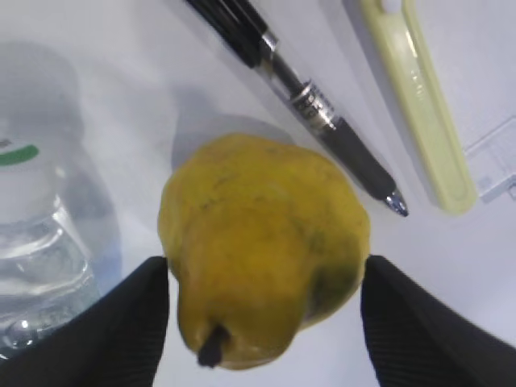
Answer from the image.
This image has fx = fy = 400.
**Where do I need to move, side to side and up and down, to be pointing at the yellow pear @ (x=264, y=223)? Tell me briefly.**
You'd go 0.1 centimetres left and 2.4 centimetres up.

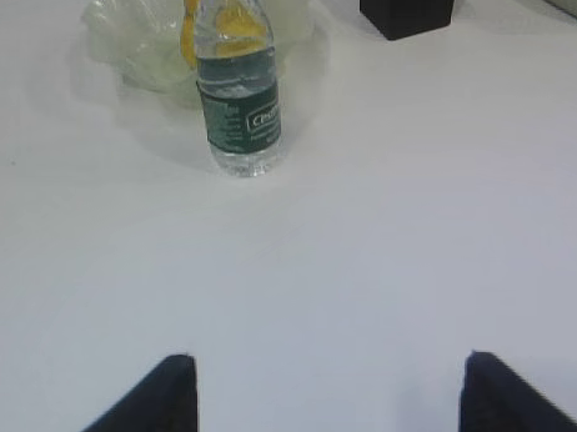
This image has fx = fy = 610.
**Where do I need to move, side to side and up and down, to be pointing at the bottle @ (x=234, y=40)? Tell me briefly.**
You'd go 6.1 centimetres left and 4.6 centimetres up.

